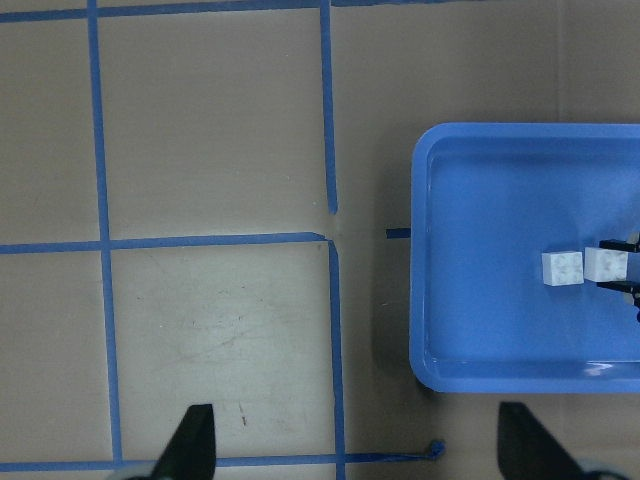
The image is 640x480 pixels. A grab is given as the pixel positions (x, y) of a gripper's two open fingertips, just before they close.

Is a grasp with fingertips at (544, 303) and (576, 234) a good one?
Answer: Yes

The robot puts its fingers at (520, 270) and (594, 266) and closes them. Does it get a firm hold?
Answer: No

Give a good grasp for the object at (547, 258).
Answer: [[557, 241], [557, 292]]

